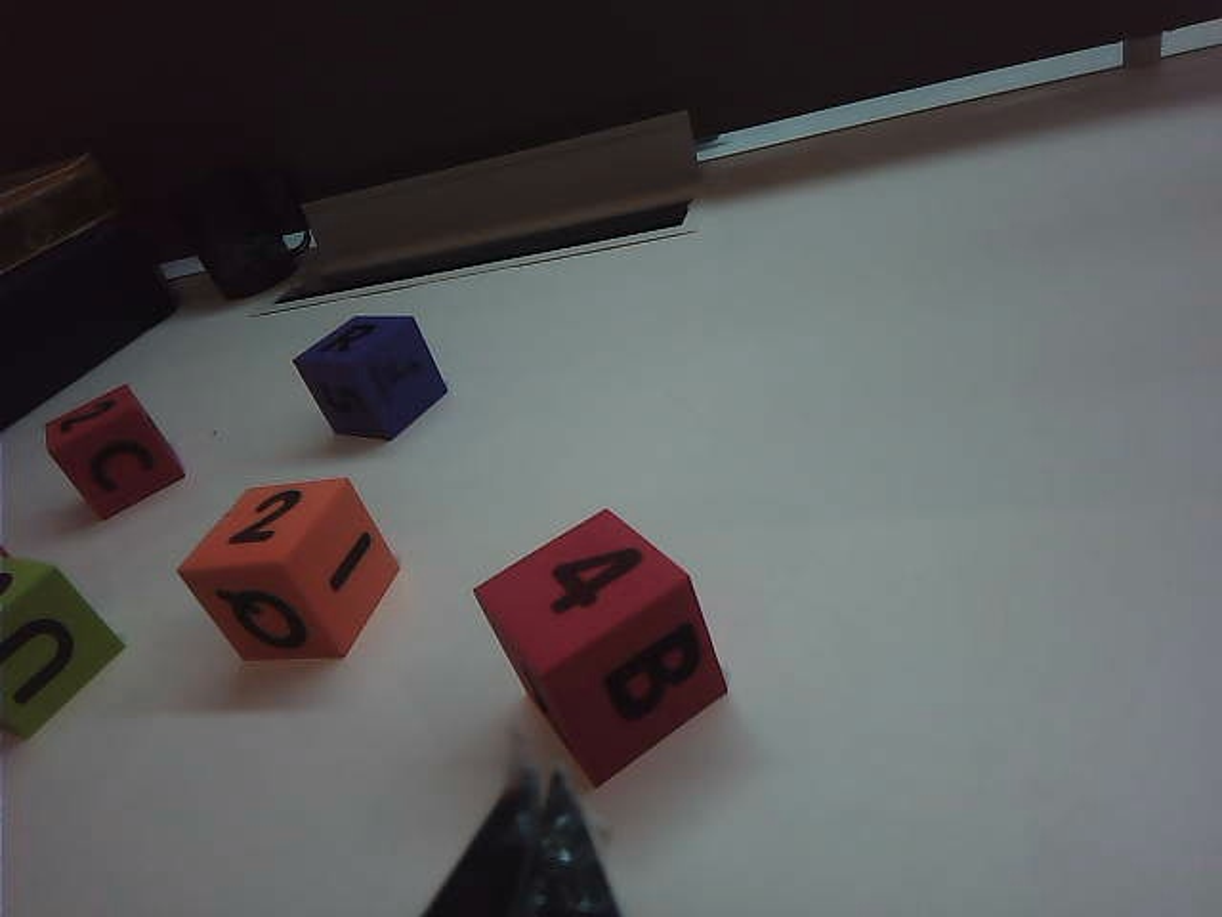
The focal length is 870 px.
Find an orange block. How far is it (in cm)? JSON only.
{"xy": [294, 568], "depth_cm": 32.0}
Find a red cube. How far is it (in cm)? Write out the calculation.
Location: (596, 619)
Edge pixels: (548, 545), (672, 731)
Apparent size = √((672 - 548)² + (731 - 545)²) = 224 px
Physical size ≈ 6.8 cm
Depth = focal length × physical size / apparent size = 870 × 6.8 / 224 = 26.4 cm
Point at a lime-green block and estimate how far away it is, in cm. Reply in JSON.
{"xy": [58, 644], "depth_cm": 36.5}
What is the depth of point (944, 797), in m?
0.23
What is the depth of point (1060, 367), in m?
0.36
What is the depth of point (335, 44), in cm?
73.2
